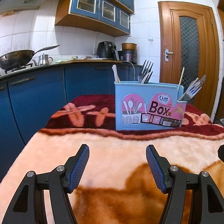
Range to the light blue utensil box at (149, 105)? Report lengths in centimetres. About 23.8 centimetres from the camera.
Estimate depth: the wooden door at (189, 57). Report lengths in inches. It's about 41.3 inches away.
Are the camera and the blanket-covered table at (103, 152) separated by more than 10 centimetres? Yes
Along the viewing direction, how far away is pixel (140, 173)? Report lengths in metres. 0.144 metres or so.
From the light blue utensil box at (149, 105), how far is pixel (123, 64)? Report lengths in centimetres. Best guess: 105.5 centimetres.
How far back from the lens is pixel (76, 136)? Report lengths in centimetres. I'd say 23.2 centimetres.
